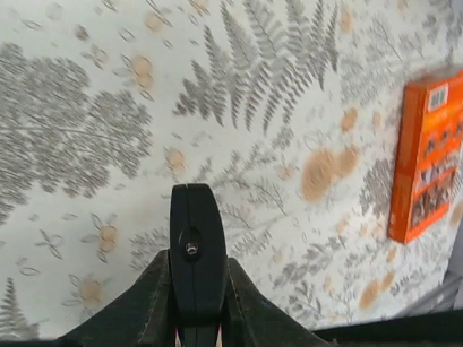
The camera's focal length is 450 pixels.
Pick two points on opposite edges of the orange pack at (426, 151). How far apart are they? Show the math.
Physical span ≈ 18.0 cm
Endpoints: (410, 241), (442, 71)
Span in the image = √((442 − 410)² + (241 − 71)²) = 173 px
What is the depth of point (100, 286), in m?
0.269
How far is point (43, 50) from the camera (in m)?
0.203
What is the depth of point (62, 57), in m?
0.210
